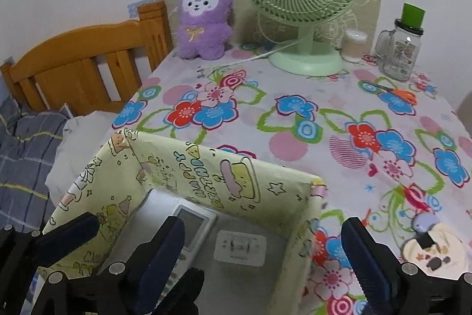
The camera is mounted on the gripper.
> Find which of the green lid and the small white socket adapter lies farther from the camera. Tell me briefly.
The green lid, I'd say.
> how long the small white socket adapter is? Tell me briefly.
4.1 centimeters.
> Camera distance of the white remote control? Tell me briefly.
About 21.4 centimeters from the camera.
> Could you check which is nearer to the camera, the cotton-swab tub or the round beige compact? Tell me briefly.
Going with the round beige compact.
